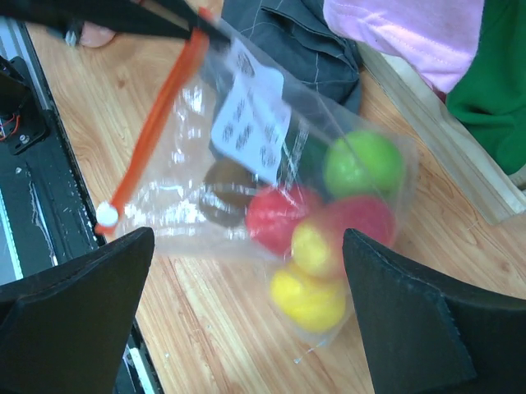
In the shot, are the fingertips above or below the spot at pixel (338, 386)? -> In the shot, the fingertips are above the spot at pixel (338, 386).
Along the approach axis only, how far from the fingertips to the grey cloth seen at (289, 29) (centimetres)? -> 36.4 cm from the fingertips.
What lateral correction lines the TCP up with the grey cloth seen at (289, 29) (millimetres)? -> From here, 45 mm to the right.
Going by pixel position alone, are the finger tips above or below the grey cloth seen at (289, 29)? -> The finger tips appear below the grey cloth seen at (289, 29) in the picture.
